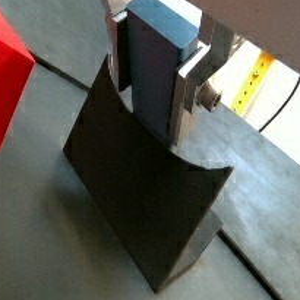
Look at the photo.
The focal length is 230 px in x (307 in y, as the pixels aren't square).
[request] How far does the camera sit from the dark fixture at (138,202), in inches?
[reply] 6.2 in.
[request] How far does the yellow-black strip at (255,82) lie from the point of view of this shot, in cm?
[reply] 53.8 cm or so.
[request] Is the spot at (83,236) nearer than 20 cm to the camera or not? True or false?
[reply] True
